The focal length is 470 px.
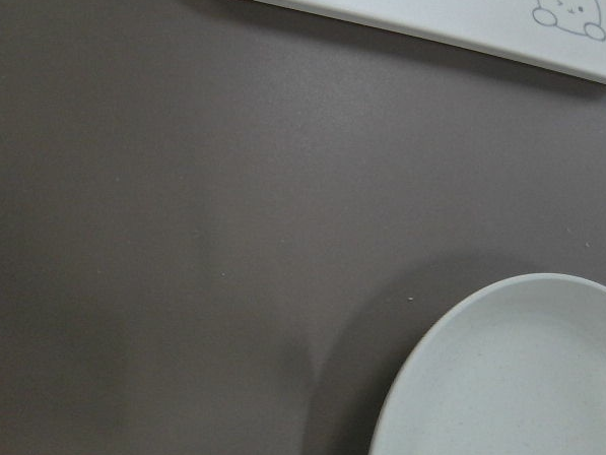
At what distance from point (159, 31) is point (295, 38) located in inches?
2.53

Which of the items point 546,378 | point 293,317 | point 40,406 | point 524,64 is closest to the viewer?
point 40,406

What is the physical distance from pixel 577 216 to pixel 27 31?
11.33 inches

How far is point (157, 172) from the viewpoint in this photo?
200 millimetres

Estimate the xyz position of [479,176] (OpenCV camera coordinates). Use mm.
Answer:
(94, -27, 250)

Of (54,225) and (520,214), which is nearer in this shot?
(54,225)

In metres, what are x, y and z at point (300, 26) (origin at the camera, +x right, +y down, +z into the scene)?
(-0.001, -0.100, 0.234)

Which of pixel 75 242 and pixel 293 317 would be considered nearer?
pixel 75 242

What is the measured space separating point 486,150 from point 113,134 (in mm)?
188

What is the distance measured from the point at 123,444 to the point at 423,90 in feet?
0.70

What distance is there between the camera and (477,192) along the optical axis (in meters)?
0.25

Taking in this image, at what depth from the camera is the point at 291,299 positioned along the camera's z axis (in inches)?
8.13

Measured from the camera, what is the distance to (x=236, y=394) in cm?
19.2

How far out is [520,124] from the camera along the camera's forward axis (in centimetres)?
26.6

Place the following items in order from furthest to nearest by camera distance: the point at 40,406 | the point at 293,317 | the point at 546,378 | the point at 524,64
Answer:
1. the point at 524,64
2. the point at 546,378
3. the point at 293,317
4. the point at 40,406

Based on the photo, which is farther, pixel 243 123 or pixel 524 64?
pixel 524 64

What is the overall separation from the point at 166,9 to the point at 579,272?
251mm

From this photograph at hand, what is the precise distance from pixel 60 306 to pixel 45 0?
128 millimetres

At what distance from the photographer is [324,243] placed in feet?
0.71

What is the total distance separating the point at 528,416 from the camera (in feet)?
0.75

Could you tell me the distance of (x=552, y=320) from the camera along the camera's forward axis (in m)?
0.24

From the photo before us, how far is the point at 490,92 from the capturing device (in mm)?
264

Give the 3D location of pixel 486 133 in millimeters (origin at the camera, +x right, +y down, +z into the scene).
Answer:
(101, -51, 257)
